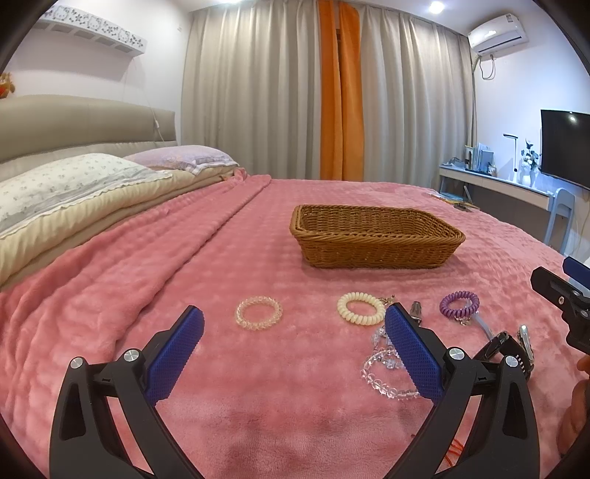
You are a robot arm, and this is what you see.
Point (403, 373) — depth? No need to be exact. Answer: 0.16 meters or so.
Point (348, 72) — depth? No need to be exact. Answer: 1.66 meters or so.
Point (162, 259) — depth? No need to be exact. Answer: 0.32 meters or so.
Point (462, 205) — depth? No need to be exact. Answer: 0.88 meters or so.
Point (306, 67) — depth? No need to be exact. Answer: 1.64 meters or so.
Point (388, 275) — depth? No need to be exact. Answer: 0.32 meters or so.
